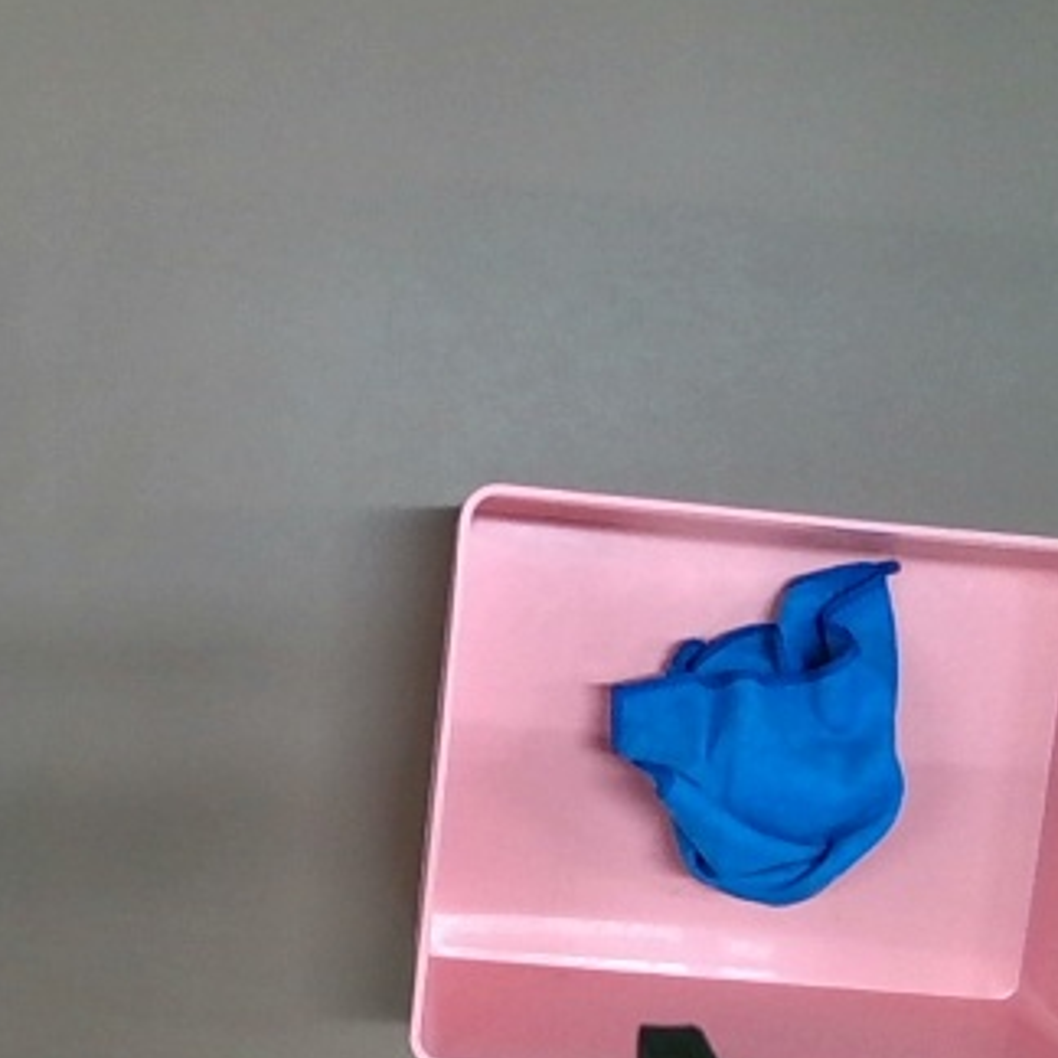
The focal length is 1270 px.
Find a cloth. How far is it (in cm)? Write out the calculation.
Position in the image: (765, 736)
Edges: (738, 627), (870, 844)
Size in pixels = sqrt((870 - 738)^2 + (844 - 627)^2) = 254 px
Actual size: about 11.4 cm
Distance = focal length * actual size / size in pixels = 1270 * 11.4 / 254 = 57.0 cm
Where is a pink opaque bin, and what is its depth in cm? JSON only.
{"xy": [997, 964], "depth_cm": 62.6}
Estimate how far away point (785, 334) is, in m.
0.598
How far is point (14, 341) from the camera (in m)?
0.592
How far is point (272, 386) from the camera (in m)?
0.596
